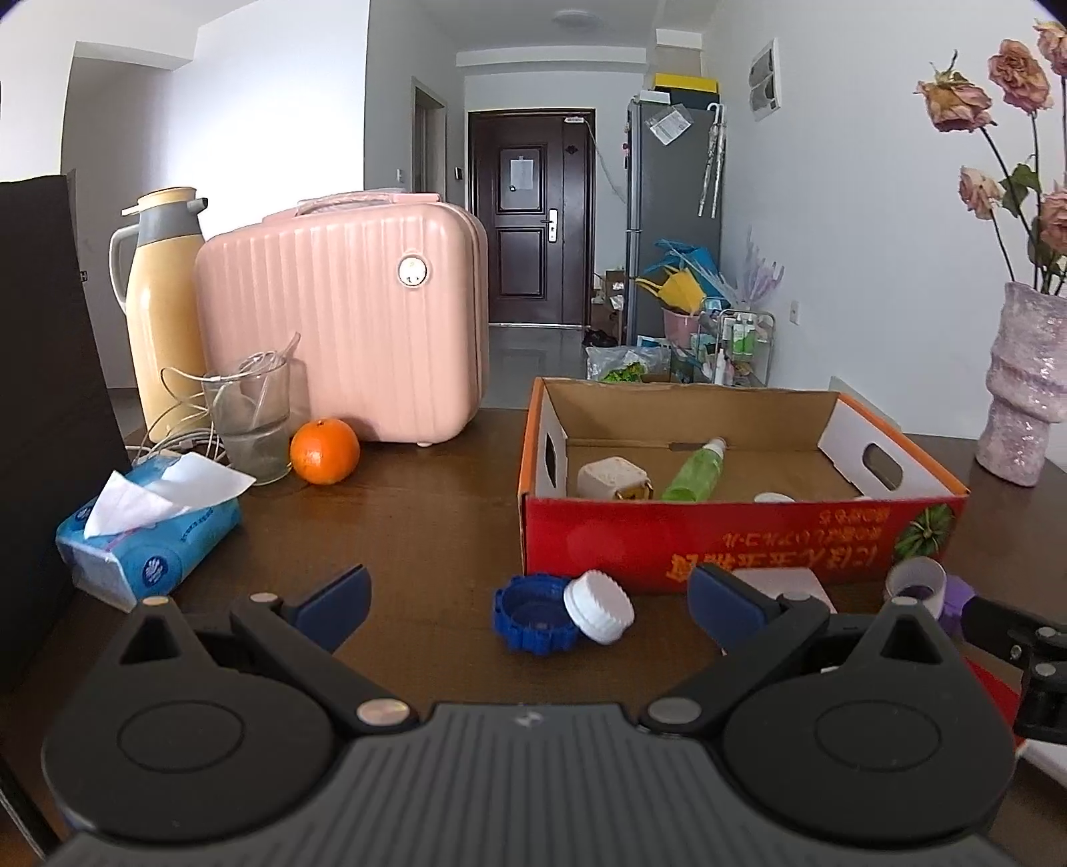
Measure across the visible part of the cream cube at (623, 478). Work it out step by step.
Real size ≈ 5.6 cm
Edge pixels: (577, 478), (649, 478)
Apparent size = 649 − 577 = 72 px
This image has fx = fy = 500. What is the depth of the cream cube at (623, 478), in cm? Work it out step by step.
Distance = focal length × real size / apparent size = 500 × 5.6 / 72 = 38.9 cm
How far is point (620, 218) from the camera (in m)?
4.233
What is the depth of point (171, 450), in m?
0.479
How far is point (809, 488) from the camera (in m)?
0.416
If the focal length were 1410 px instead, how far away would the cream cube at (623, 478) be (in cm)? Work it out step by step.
Distance = focal length × real size / apparent size = 1410 × 5.6 / 72 = 109.7 cm
